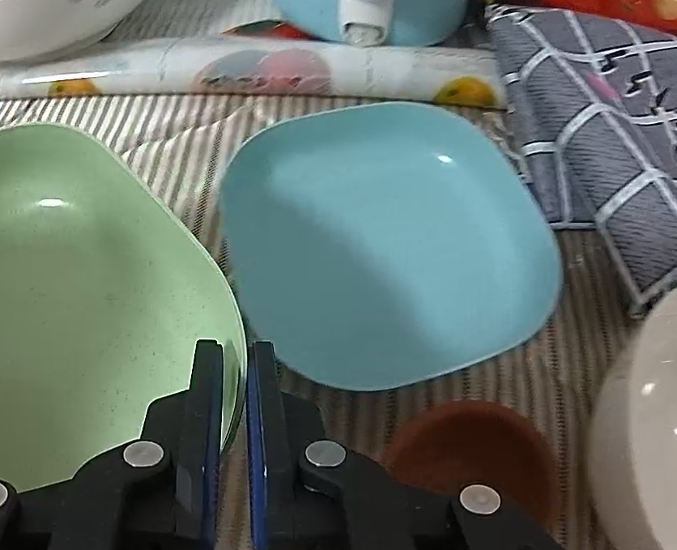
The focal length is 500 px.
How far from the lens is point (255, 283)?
0.669 ft

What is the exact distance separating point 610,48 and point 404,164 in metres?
0.151

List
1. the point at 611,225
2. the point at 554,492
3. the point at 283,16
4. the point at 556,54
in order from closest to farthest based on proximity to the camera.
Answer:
the point at 554,492 < the point at 611,225 < the point at 556,54 < the point at 283,16

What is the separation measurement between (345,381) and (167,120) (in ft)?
0.625

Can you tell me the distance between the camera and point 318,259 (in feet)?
0.745

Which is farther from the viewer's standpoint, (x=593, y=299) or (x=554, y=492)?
(x=593, y=299)

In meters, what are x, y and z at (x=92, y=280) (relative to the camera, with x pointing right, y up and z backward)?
(-0.089, -0.003, -0.167)

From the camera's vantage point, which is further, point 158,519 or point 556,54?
point 556,54

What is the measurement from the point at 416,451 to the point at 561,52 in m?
0.214

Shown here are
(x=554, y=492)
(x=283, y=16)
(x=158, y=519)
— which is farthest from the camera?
(x=283, y=16)

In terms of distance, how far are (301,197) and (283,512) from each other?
0.609 feet

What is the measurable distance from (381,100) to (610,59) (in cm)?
14.8

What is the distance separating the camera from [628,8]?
270mm

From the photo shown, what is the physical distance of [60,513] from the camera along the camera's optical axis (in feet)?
0.189

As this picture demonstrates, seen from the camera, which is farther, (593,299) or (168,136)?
(168,136)

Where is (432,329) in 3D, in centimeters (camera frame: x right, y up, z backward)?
(4.1, -2.3, -21.3)

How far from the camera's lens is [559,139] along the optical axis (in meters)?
0.226

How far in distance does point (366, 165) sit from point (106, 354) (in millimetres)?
158

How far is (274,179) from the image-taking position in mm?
240

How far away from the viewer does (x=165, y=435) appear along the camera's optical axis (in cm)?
8.5

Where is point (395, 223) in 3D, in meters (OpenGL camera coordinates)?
(0.028, 0.024, -0.239)

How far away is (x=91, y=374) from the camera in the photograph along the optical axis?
156mm

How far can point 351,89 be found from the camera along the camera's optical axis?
27.9cm
